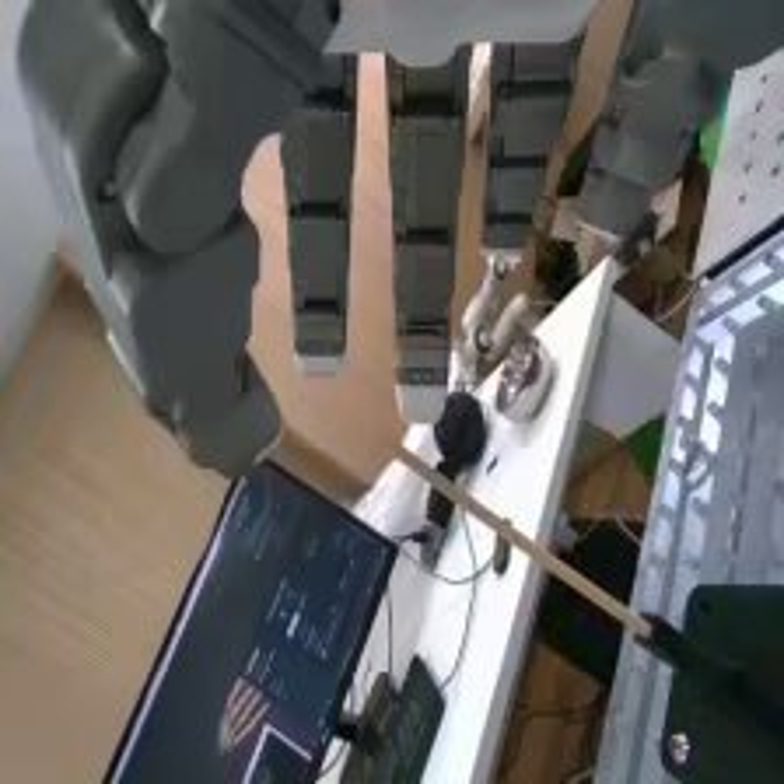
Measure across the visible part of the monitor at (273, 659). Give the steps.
Physical size ~ 32.2 cm
Endpoints: (175, 616), (345, 690)
Size in pixels = sqrt((345 - 175)**2 + (690 - 616)**2) = 185 px
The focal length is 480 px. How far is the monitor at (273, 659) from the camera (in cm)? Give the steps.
Distance from the camera = focal length * physical size / size in pixels = 480 * 32.2 / 185 = 83.5 cm
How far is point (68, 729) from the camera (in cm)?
217.3
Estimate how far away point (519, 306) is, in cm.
265.3
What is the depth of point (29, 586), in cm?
227.3
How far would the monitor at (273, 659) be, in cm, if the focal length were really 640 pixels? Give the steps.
Distance from the camera = focal length * physical size / size in pixels = 640 * 32.2 / 185 = 111.4 cm
